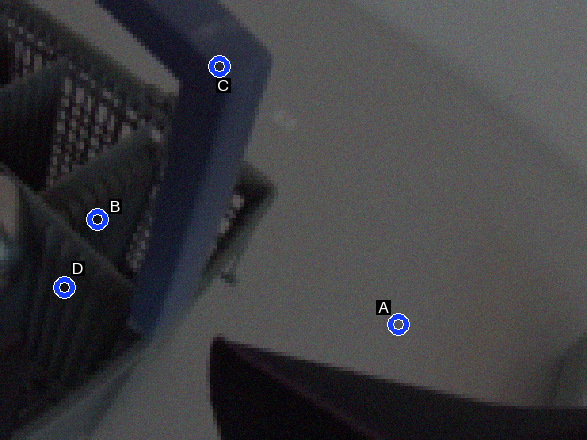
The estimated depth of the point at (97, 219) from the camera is 8.2 inches.
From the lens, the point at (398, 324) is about 14.6 inches away.
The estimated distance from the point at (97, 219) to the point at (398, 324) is 9.0 inches.
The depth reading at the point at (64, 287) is 7.1 inches.
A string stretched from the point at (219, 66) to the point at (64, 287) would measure 4.5 inches.
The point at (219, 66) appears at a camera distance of 3.9 inches.
